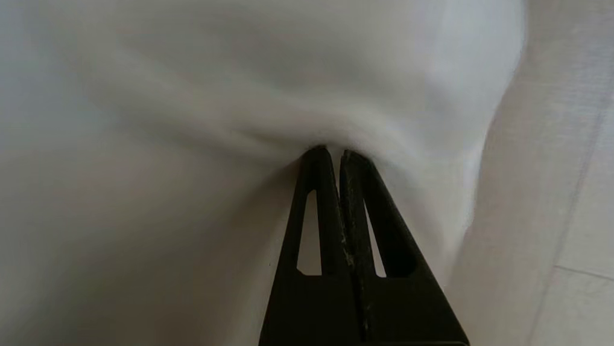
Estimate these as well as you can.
The actual distance between the spot at pixel (572, 56) and the spot at pixel (457, 290) is close to 0.353 meters.
Comparing the spot at pixel (572, 56) with the spot at pixel (466, 305), the nearer to the camera is the spot at pixel (572, 56).
The range from the camera to the spot at pixel (457, 290) is 0.582 meters.
Along the camera's viewing axis, the spot at pixel (587, 259) is 0.519 meters out.
The spot at pixel (503, 180) lies at roughly 0.527 meters from the camera.
